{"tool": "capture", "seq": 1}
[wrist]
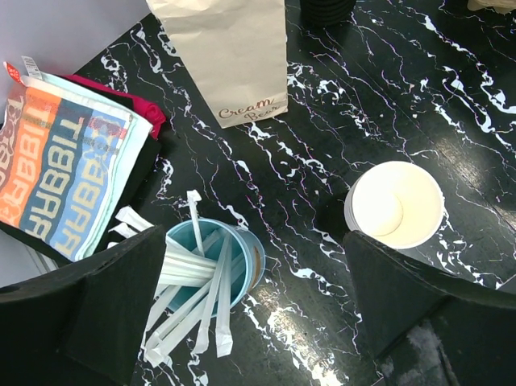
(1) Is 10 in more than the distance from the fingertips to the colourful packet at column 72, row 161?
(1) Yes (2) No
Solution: 2
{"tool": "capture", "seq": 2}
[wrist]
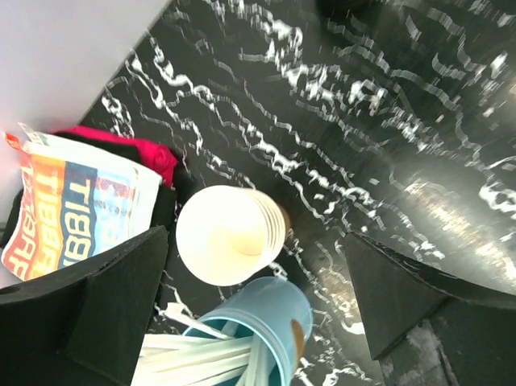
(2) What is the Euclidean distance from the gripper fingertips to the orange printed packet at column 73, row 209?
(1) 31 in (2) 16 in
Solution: 2
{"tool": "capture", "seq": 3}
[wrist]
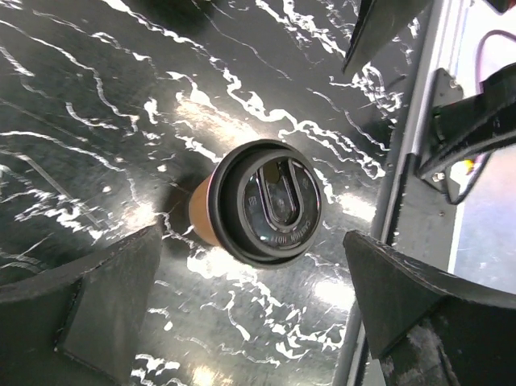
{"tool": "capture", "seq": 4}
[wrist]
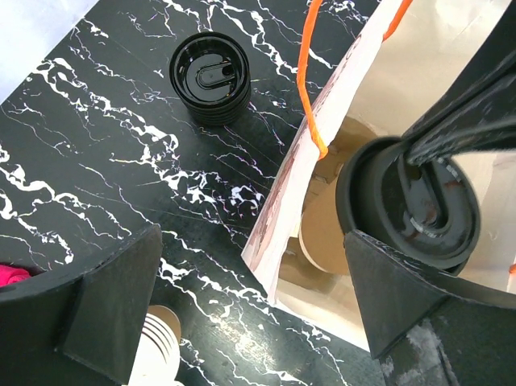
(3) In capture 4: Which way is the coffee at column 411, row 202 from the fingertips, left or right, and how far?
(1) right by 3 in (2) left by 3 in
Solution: 1
